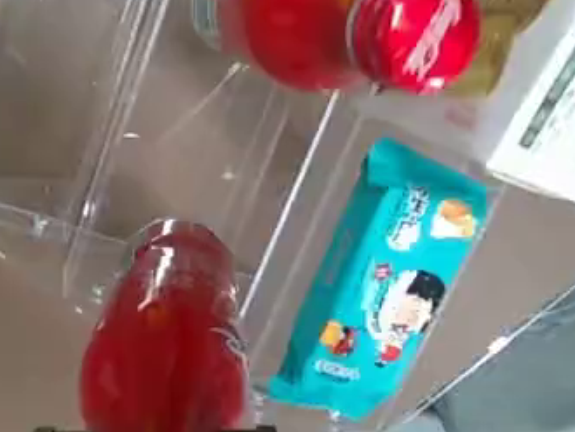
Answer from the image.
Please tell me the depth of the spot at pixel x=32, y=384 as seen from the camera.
0.445 meters
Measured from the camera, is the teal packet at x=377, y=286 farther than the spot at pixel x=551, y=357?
Nope
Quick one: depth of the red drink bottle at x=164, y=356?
0.151 meters
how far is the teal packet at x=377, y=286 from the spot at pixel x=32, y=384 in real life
0.285 meters
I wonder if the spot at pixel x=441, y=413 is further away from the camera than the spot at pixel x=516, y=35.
Yep
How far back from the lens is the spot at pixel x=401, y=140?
0.268 meters
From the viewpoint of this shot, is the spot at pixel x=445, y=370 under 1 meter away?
Yep
